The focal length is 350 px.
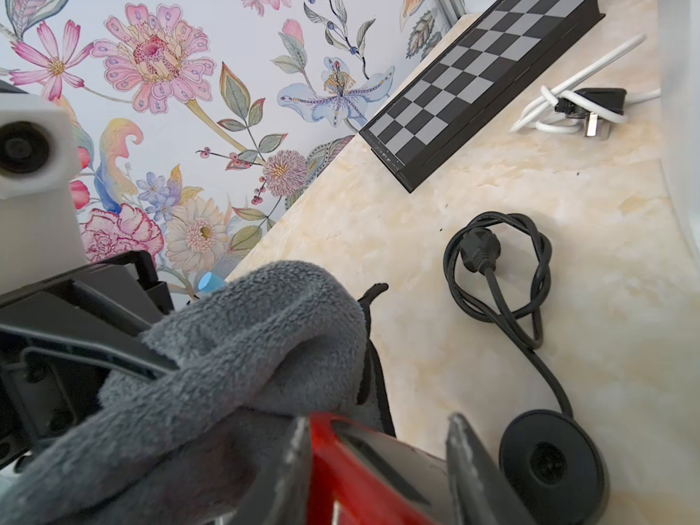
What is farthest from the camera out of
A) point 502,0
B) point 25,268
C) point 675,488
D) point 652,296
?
point 502,0

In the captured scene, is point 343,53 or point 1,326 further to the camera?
point 343,53

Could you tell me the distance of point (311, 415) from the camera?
10.8 centimetres

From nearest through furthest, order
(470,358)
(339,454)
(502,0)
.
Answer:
(339,454), (470,358), (502,0)

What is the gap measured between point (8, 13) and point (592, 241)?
0.712 m

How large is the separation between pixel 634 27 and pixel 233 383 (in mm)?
511

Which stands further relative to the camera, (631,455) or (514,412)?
(514,412)

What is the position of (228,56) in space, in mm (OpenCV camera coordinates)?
(-196, -316, 575)

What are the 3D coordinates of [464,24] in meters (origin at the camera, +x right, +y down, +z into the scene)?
(0.210, -0.406, 0.601)

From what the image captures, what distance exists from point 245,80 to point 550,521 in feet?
2.147

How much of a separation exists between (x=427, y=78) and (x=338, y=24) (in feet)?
0.734

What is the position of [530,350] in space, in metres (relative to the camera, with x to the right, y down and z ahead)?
(0.139, 0.062, 0.263)

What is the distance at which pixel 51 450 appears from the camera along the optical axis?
101mm

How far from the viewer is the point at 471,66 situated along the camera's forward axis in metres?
0.450

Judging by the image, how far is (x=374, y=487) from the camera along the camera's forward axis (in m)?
0.082

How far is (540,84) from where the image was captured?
401 millimetres

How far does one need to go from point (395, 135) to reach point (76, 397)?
43.4 cm

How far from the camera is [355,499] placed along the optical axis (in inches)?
3.16

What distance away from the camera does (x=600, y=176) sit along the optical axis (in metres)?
0.296

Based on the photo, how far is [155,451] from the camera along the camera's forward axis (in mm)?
104

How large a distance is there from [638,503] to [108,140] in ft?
2.338

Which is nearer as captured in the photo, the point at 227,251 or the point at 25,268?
the point at 25,268

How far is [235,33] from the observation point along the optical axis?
56.6 centimetres
